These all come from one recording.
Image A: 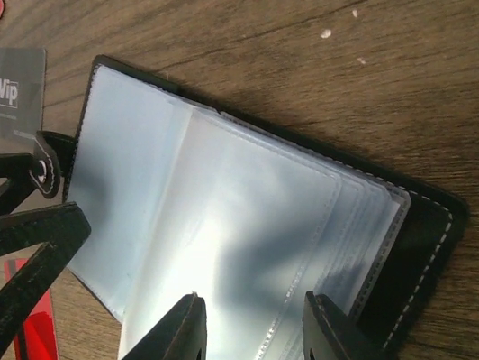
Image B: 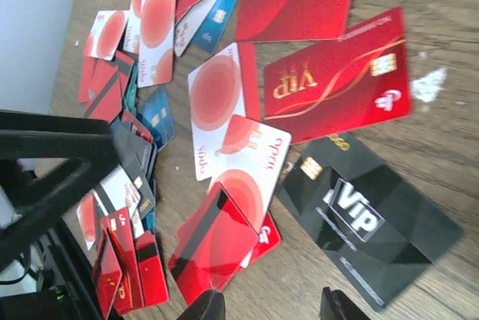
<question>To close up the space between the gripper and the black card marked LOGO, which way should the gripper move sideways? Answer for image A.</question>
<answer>Left.</answer>
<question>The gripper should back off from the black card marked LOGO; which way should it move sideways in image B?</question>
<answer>Left.</answer>
